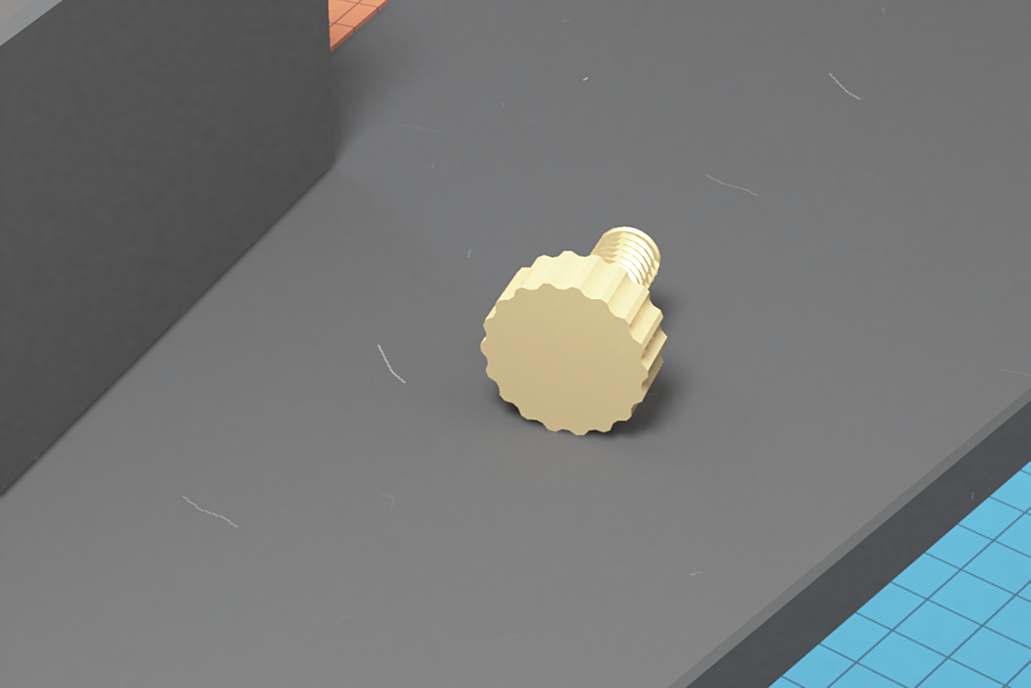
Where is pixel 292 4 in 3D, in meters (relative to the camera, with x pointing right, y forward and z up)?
(-0.068, 0.750, 0.104)

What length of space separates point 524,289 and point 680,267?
0.108m

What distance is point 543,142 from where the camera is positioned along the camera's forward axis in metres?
0.820

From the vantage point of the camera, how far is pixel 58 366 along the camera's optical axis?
0.663m

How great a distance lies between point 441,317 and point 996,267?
0.173 meters

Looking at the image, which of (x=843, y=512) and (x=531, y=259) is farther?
(x=531, y=259)

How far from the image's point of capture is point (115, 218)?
2.214ft

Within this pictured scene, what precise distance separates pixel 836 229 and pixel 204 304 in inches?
7.87

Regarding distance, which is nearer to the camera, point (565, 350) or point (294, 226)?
point (565, 350)

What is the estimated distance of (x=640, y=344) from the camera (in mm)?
651

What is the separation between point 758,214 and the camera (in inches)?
30.65

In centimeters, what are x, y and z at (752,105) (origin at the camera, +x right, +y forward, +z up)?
(8.2, 84.3, 8.2)

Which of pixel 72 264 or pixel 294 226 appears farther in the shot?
pixel 294 226

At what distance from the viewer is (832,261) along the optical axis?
0.754 meters

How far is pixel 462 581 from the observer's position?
0.620 m

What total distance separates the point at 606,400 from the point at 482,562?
0.065m

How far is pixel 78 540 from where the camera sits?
0.634m

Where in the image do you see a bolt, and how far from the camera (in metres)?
[579, 334], 0.656 metres
